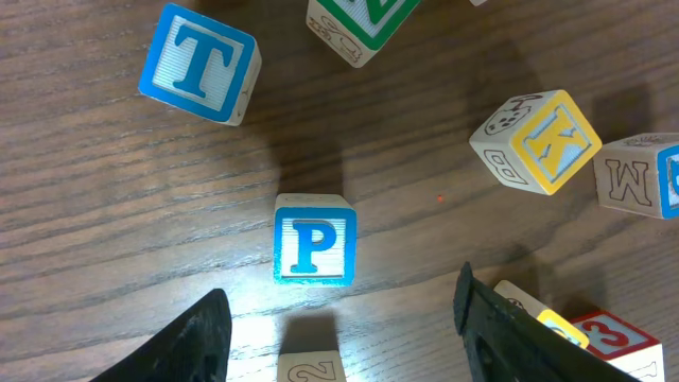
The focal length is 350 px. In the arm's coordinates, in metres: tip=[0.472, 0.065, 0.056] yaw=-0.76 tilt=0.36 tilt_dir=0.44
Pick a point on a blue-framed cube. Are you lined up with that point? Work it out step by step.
Blue-framed cube: pixel (314, 222)
Where the gripper would land: (324, 277)
Gap right in the picture ≈ -0.004 m
Gap up in the picture ≈ 0.021 m
Picture right, in the arm's axes = (cos(yaw), sin(yaw)) = (cos(-0.76), sin(-0.76)) = (0.725, -0.689)
Picture up, in the arm's axes = (-sin(yaw), cos(yaw)) = (0.689, 0.725)
Move = gap right · picture right + gap up · picture up = -0.004 · (0.725, -0.689) + 0.021 · (0.689, 0.725) = (0.012, 0.018) m
Goal = tip + move = (0.472, 0.065) + (0.012, 0.018) = (0.484, 0.083) m
Length of the move = √(0.012² + 0.018²) = 0.022 m
Lined up (within 0.02 m)? 0.022 ≥ 0.02, so no
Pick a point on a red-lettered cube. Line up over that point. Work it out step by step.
Red-lettered cube: pixel (621, 344)
Where the gripper would land: (324, 277)
Gap right in the picture ≈ 0.138 m
Gap up in the picture ≈ -0.040 m
Picture right, in the arm's axes = (cos(yaw), sin(yaw)) = (cos(-0.76), sin(-0.76)) = (0.725, -0.689)
Picture up, in the arm's axes = (-sin(yaw), cos(yaw)) = (0.689, 0.725)
Move = gap right · picture right + gap up · picture up = 0.138 · (0.725, -0.689) + (-0.040) · (0.689, 0.725) = (0.072, -0.124) m
Goal = tip + move = (0.472, 0.065) + (0.072, -0.124) = (0.544, -0.059) m
Length of the move = √(0.072² + (-0.124)²) = 0.143 m
Lined up before the move (within 0.02 m)? 0.143 ≥ 0.02, so no
